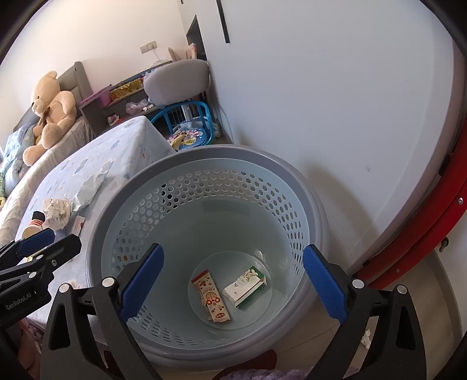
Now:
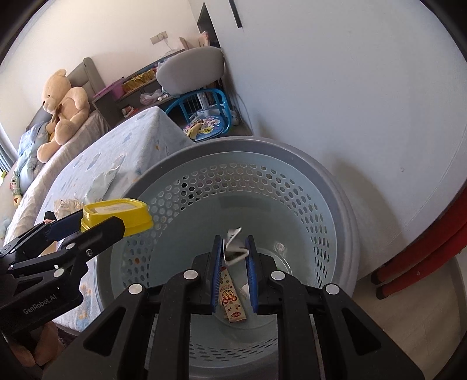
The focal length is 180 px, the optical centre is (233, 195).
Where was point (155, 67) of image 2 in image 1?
[142, 76]
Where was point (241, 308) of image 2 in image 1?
[225, 309]
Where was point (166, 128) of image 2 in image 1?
[151, 137]
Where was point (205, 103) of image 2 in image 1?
[188, 114]
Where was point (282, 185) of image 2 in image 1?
[260, 188]
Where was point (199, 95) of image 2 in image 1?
[183, 107]
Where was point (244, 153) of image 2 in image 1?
[226, 160]
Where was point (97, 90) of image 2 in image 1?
[85, 96]
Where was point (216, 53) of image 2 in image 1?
[202, 66]
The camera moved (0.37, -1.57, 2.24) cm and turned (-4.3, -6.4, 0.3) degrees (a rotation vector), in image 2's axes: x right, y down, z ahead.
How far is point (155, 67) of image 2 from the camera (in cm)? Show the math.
Match in image 1: (142, 76)
Lens distortion: too large to triangulate
Estimated depth ≈ 124.4 cm
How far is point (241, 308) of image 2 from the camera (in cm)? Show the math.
Match in image 1: (225, 309)
Lens distortion: too large to triangulate
Estimated depth ≈ 29.3 cm
